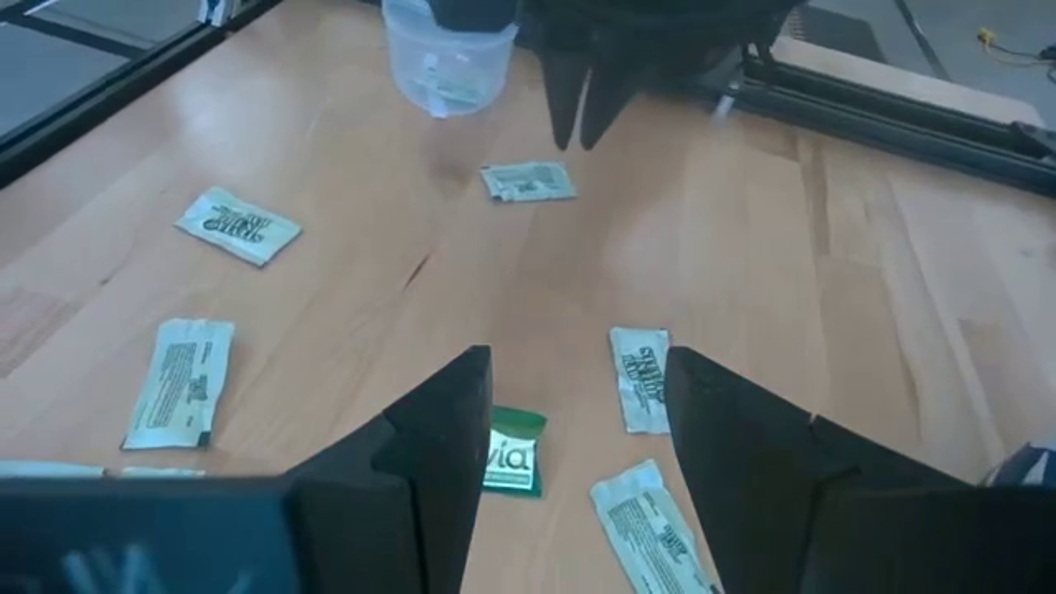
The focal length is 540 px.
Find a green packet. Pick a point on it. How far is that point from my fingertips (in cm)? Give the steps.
Where the fingertips would meet: pixel (578, 386), depth: about 10.9 cm
Green packet: pixel (512, 476), depth: about 23.2 cm
Forward = object depth - fingertip depth = 23.2 - 10.9 = 12.3 cm
Right of the fingertips: about -1.7 cm
Down from the fingertips: about 6.0 cm
Distance = sqrt(forward^2 + right^2 + down^2) = sqrt(12.3^2 + (-1.7)^2 + 6.0^2) = 13.8 cm
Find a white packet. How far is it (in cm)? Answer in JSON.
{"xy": [174, 413], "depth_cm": 22.8}
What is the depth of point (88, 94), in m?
0.35
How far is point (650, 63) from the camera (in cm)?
26.6
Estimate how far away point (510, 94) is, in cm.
43.2
